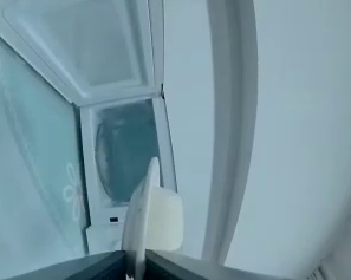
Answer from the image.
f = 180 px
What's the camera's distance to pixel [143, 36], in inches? 11.1
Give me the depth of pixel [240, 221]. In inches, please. 46.9
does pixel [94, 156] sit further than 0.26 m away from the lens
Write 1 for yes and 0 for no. 1
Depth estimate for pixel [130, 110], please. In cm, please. 51.9
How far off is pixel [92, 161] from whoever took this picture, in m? 0.434
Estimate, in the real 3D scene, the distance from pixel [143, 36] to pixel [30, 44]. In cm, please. 18.8
